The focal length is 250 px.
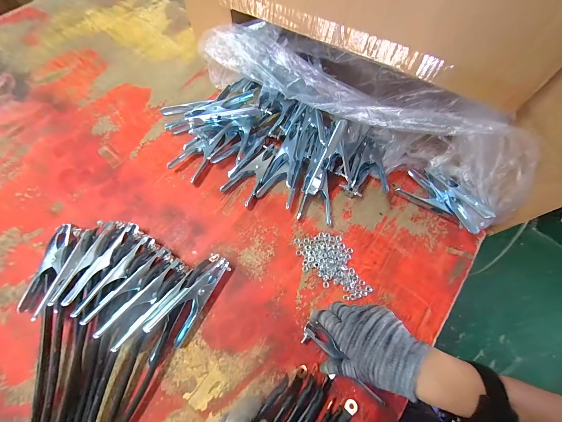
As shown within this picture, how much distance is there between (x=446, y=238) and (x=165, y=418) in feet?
1.712

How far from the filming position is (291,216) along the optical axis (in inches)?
17.52

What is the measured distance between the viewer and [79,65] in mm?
583

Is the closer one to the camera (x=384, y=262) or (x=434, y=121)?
(x=434, y=121)

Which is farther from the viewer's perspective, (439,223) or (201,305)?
(439,223)

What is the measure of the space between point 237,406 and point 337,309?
16.9cm

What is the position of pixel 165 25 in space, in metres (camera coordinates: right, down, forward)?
(-0.306, -0.489, 0.650)

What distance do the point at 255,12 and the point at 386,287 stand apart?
0.475m

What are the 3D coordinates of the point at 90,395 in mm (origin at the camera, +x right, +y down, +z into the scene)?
(-254, 246, 329)

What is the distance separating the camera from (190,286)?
1.188ft

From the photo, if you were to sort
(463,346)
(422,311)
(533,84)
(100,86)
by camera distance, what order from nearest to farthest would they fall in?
(533,84) < (422,311) < (100,86) < (463,346)

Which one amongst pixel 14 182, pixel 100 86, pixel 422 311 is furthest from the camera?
pixel 100 86

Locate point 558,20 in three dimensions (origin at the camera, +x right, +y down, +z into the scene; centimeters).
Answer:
(27.9, -19.1, 24.7)

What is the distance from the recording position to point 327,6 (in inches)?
16.30

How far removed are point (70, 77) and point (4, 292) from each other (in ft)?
1.556

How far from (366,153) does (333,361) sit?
354 millimetres

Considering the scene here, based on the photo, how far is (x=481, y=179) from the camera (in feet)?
1.245

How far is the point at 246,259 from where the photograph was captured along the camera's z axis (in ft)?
1.359

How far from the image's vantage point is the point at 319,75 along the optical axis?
42.4cm

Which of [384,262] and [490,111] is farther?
[384,262]

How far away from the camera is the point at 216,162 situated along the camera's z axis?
0.484 metres

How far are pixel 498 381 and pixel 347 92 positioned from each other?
1.426ft

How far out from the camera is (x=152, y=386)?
341 millimetres
